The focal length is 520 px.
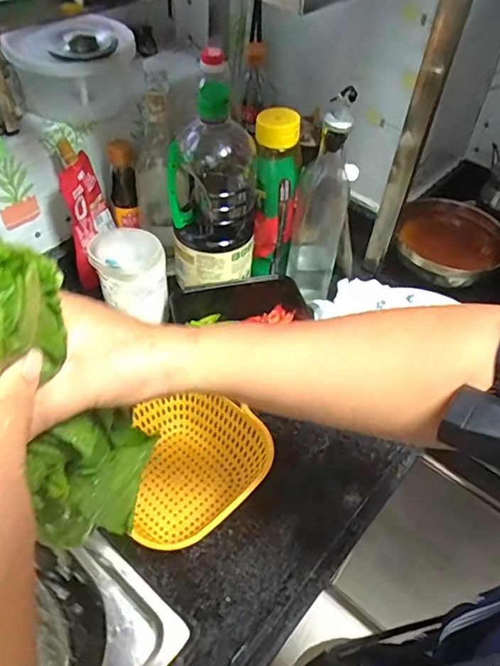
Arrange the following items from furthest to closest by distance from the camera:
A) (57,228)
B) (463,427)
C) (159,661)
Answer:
(57,228) → (159,661) → (463,427)

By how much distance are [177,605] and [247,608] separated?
65 mm

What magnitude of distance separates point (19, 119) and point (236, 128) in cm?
27.5

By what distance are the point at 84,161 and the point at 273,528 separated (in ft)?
1.663

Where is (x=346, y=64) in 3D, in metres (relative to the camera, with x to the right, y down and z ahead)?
(0.138, -0.381, 0.745)

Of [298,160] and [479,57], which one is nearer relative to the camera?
[298,160]

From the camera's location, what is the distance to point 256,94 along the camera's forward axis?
0.784 meters

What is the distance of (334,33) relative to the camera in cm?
72.2

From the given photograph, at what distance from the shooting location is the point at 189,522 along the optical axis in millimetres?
533

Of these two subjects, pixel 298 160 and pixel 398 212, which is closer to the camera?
pixel 298 160

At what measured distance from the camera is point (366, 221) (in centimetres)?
84.7

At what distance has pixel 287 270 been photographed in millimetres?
742

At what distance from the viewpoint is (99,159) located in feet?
2.337

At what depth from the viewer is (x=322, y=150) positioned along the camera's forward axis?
599 mm

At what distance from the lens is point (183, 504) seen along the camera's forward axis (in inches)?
21.53

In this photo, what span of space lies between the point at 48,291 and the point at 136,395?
0.075 meters

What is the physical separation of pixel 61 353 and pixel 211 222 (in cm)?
37.3

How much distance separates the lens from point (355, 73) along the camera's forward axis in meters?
0.740

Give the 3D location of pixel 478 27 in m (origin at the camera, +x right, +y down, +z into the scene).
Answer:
(0.424, -0.567, 0.973)

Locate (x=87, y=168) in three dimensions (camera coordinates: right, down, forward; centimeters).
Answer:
(-21.2, -21.4, 68.3)

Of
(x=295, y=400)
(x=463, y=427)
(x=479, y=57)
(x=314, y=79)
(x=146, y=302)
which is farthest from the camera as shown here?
(x=479, y=57)

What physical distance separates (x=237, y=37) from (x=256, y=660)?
0.815 metres

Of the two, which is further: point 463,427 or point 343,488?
point 343,488
